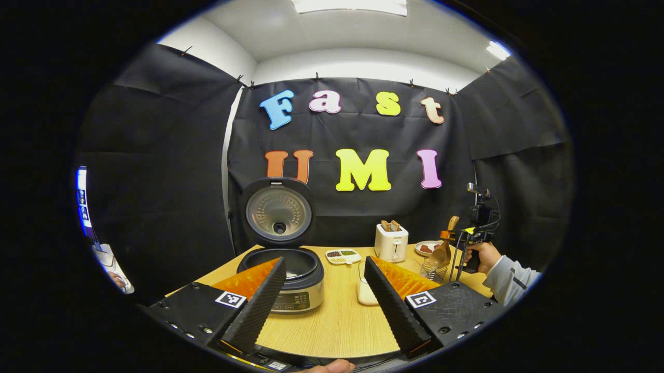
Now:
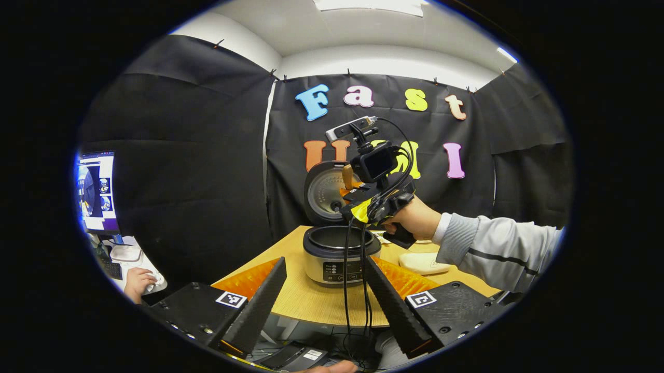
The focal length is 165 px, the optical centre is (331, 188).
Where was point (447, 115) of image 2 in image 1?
[423, 119]
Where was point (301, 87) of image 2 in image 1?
[266, 93]
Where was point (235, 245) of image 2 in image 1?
[199, 260]
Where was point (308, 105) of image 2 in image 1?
[271, 113]
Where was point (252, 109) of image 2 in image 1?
[214, 118]
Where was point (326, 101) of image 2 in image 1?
[290, 108]
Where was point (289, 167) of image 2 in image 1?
[249, 179]
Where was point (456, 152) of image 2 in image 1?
[431, 159]
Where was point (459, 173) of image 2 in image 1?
[435, 182]
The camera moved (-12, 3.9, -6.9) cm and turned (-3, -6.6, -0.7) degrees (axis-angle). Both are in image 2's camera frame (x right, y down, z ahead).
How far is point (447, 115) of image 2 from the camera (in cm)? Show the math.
Match in image 1: (423, 119)
Lens distortion: too large to triangulate
Depth by eye ≈ 86.7 cm
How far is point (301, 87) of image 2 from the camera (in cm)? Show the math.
Match in image 1: (266, 93)
Lens distortion: too large to triangulate
Depth by eye ≈ 105.5 cm
